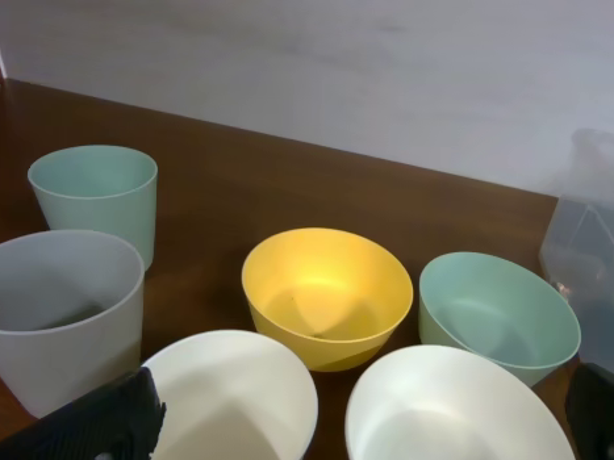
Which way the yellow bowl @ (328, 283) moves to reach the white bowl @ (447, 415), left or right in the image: right.
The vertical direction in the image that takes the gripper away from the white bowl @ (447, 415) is up.
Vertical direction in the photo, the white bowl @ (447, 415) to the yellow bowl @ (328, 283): up.
